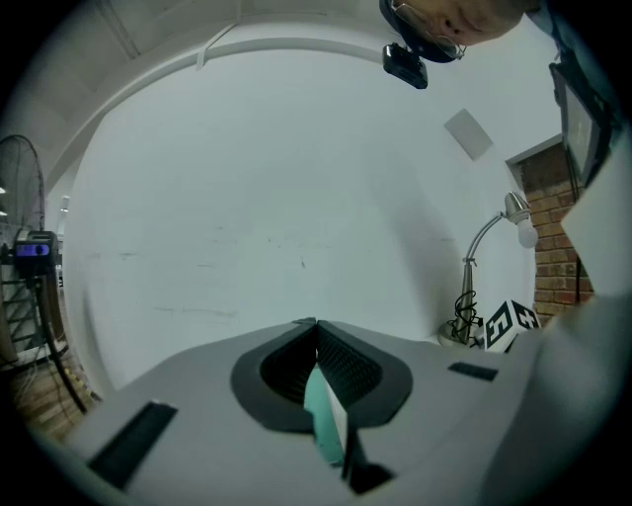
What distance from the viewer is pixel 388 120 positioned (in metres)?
0.397

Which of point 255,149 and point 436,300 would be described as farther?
point 436,300

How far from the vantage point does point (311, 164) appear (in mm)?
349

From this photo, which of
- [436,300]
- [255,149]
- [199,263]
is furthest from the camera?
[436,300]

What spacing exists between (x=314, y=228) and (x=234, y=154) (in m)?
0.296

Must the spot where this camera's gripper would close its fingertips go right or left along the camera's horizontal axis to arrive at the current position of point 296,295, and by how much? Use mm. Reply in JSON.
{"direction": "left", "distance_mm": 53}

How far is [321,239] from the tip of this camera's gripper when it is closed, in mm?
244

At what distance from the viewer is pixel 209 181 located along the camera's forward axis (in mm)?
315

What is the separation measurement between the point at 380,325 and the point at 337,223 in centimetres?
28.3

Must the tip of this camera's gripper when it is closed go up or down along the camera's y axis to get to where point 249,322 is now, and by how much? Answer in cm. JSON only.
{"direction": "down", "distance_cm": 11.4}

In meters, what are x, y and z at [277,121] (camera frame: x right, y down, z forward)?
(-0.113, -0.377, 0.345)

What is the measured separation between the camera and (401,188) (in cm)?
37.9

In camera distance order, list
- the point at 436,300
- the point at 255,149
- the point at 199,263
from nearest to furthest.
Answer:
1. the point at 199,263
2. the point at 255,149
3. the point at 436,300

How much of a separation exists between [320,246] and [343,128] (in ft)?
1.189

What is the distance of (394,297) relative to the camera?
0.353 meters

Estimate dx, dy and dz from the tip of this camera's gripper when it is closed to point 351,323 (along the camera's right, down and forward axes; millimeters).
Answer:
(75, 125, 225)

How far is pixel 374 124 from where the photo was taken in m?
0.386

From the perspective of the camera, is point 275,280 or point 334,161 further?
point 334,161

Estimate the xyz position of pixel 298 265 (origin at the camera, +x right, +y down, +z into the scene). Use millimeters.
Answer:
(-41, 34, 331)

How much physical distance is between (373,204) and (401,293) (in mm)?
246

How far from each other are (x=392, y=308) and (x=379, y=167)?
0.391 m

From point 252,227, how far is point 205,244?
0.123 metres

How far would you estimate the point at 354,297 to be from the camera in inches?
13.40

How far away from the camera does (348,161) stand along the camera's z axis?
1.189 feet

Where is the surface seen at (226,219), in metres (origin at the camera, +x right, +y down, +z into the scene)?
(-0.213, -0.072, 0.316)

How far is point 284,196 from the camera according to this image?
337mm
